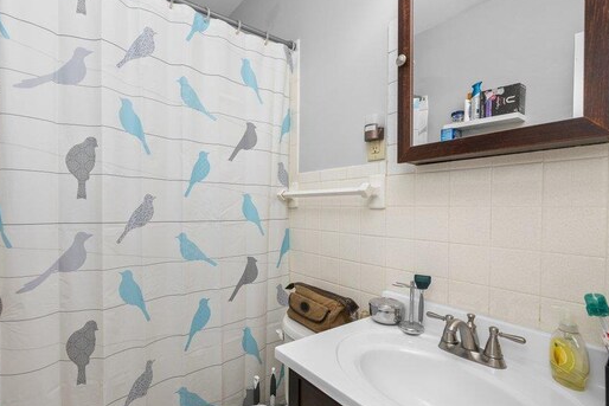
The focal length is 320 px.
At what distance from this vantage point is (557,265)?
0.78 metres

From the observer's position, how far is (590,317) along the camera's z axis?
0.74 meters

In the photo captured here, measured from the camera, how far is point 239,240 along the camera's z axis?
4.67 feet

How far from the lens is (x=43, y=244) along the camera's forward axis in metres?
0.97

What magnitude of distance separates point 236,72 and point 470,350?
52.5 inches

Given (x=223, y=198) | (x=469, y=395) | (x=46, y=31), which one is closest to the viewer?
(x=469, y=395)

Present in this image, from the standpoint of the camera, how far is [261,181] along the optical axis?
4.86 feet

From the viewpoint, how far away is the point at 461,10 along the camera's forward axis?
36.8 inches

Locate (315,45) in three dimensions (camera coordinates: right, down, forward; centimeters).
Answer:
(5, -72, 144)

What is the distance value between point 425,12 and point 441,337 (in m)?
0.97

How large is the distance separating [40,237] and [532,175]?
1426mm

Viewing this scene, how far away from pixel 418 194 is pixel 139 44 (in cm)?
114

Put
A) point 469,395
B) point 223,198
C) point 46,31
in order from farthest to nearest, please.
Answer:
point 223,198
point 46,31
point 469,395

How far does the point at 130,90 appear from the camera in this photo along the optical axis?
3.67 ft

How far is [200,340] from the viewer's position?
52.3 inches

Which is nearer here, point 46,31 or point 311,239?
point 46,31

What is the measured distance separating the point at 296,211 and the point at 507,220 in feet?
2.94

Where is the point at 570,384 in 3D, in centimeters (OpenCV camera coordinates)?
(55, 38, 71)

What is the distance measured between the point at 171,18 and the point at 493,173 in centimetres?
127

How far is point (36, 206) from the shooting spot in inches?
37.6

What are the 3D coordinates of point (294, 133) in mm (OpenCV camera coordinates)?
(-56, -351, 1571)

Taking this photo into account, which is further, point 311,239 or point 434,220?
point 311,239

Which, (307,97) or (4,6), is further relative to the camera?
(307,97)
